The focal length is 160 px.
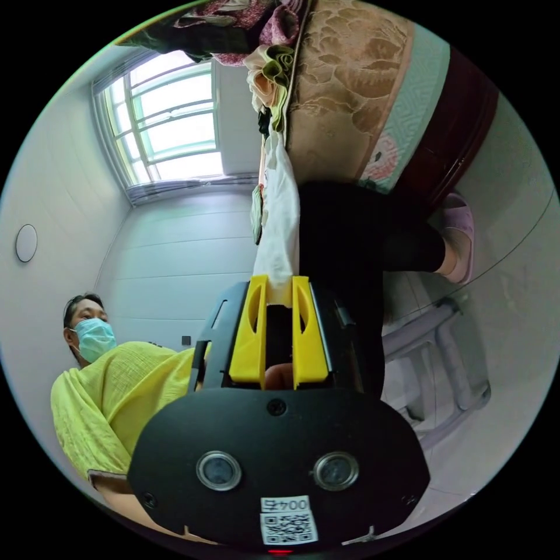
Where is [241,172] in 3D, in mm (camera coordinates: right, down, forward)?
(-581, -1654, 2038)

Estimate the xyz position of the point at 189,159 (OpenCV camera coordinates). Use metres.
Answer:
(-1.326, -1.831, 1.738)

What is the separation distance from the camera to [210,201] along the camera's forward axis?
6.999 ft

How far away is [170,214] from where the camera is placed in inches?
77.71

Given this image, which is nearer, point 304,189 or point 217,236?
point 304,189

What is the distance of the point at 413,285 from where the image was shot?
19.51 inches

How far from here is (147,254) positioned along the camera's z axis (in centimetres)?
169.1

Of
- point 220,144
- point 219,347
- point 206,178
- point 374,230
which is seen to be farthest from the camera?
point 206,178

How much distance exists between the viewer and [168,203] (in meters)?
2.075

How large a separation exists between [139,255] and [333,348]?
252.9 cm

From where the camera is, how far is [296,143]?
214 mm

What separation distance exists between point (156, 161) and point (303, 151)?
9.271 ft

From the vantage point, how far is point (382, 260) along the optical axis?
25.0 centimetres

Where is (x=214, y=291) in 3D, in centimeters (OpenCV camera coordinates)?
(-67.5, 7.0, 159.4)

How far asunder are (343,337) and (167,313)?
184.4 cm

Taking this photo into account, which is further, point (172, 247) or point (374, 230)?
point (172, 247)

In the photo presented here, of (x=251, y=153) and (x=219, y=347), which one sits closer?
(x=219, y=347)

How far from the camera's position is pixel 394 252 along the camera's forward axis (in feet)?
0.811

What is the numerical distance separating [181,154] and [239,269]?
1946mm

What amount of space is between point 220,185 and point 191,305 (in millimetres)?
1794

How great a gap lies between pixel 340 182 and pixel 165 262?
2.065 m

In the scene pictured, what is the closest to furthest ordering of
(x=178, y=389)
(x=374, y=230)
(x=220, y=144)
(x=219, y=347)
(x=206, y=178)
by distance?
(x=219, y=347) → (x=178, y=389) → (x=374, y=230) → (x=220, y=144) → (x=206, y=178)

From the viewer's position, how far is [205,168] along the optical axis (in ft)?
6.362
